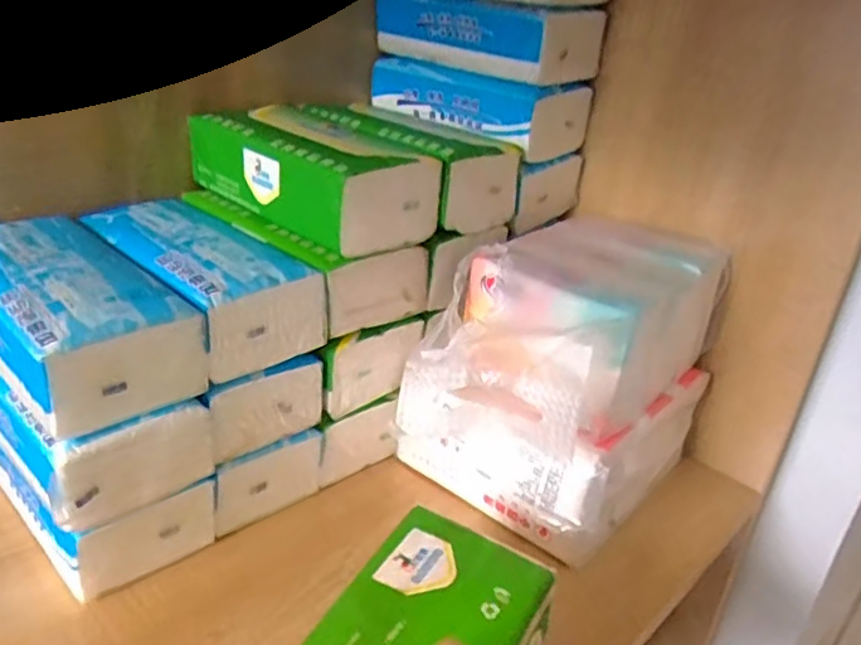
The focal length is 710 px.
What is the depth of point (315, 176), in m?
0.481
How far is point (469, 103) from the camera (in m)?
0.589
